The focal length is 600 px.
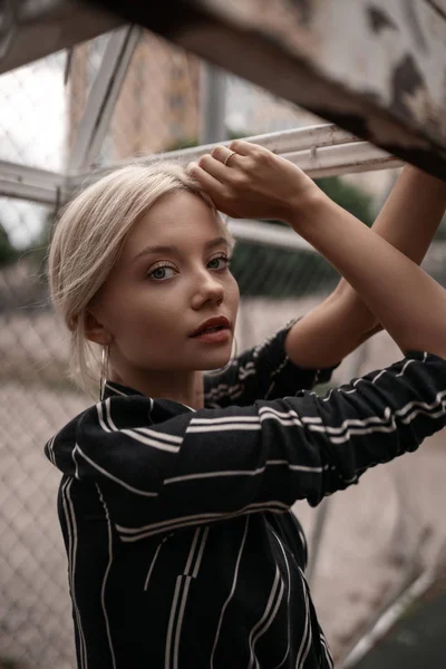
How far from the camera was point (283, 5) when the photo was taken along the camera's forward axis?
350 mm

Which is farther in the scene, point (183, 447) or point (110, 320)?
point (110, 320)

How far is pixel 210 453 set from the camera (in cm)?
68

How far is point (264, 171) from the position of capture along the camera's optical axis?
2.50 feet

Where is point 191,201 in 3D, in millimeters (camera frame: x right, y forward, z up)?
(-45, 859, 190)

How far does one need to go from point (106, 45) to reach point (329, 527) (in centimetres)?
242

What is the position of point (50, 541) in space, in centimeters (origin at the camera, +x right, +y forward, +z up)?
(-59, 206, -71)

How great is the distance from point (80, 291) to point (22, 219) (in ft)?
2.11

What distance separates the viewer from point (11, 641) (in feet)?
5.75

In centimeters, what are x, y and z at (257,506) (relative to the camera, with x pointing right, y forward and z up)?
(4, 72, -21)

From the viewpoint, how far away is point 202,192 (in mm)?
882

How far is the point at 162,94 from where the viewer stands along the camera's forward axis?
6.35ft

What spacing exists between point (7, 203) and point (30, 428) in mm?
1058

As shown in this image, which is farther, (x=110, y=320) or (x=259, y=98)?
(x=259, y=98)

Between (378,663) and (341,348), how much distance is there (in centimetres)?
169

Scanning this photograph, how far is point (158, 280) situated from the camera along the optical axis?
82 centimetres

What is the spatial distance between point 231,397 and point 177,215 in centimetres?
44

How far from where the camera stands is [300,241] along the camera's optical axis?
1884 mm

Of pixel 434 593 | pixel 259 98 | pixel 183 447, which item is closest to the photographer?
pixel 183 447

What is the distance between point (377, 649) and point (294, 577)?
1.71 m

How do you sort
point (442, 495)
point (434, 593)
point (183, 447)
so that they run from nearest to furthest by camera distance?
point (183, 447) < point (434, 593) < point (442, 495)

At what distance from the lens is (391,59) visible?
417 mm

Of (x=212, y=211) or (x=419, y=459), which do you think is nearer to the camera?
(x=212, y=211)
